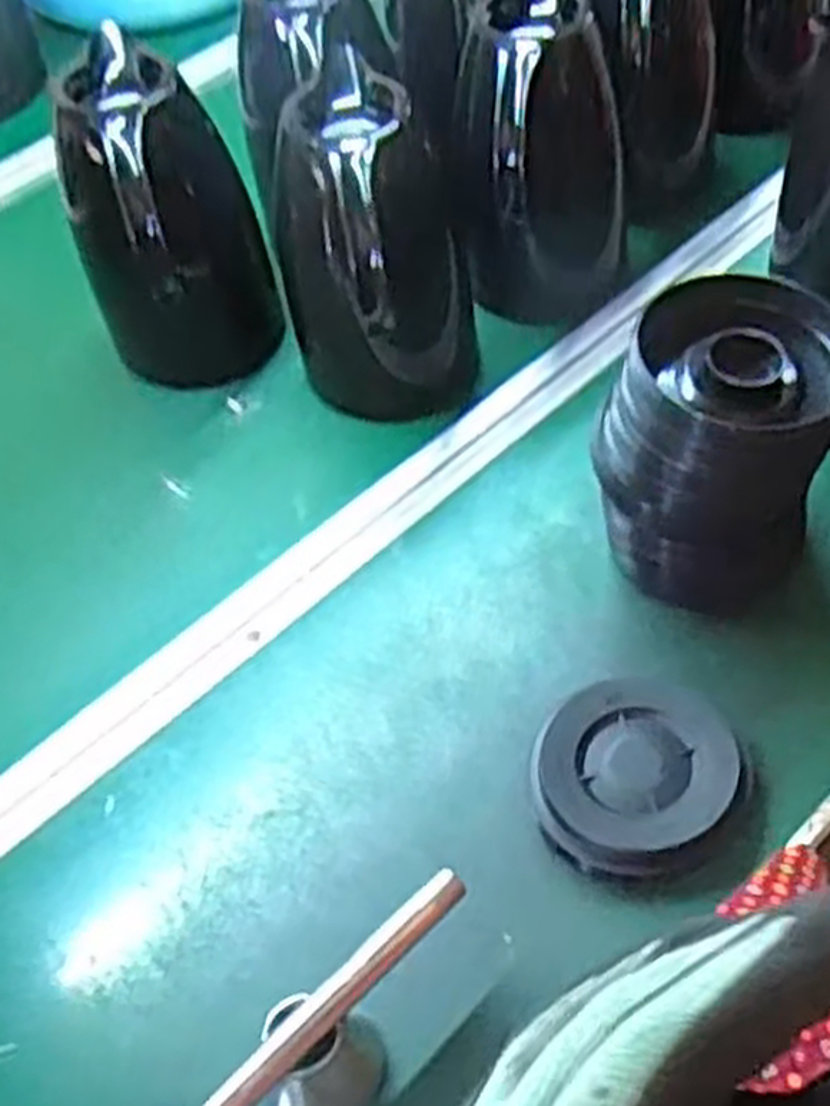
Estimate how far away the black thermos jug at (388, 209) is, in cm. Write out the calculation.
Opposite edges: (324, 49), (417, 420)
Actual size ≈ 25.4 cm
Apparent size = √((417 − 324)² + (420 − 49)²) = 382 px
Focal length ≈ 1140 px
Depth = focal length × actual size / apparent size = 1140 × 25.4 / 382 = 75.8 cm
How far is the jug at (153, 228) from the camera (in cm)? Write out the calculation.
Opposite edges: (104, 21), (226, 385)
Actual size ≈ 26.7 cm
Apparent size = √((226 − 104)² + (385 − 21)²) = 384 px
Depth = focal length × actual size / apparent size = 1140 × 26.7 / 384 = 79.3 cm
